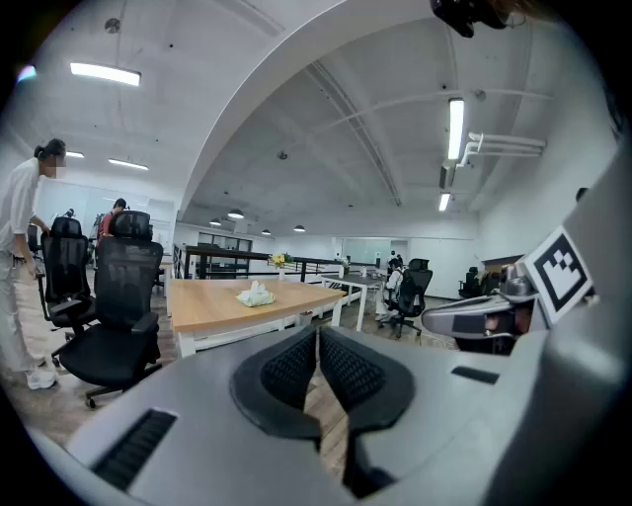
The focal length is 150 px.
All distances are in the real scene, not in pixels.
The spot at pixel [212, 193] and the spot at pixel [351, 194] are 5.27 metres apart.
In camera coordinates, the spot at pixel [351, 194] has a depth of 5.14 metres.
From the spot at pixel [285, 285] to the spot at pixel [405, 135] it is 3.33 metres.
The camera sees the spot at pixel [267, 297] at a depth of 0.74 metres.
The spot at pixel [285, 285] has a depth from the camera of 1.33 metres.
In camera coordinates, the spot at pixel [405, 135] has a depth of 2.16 metres.
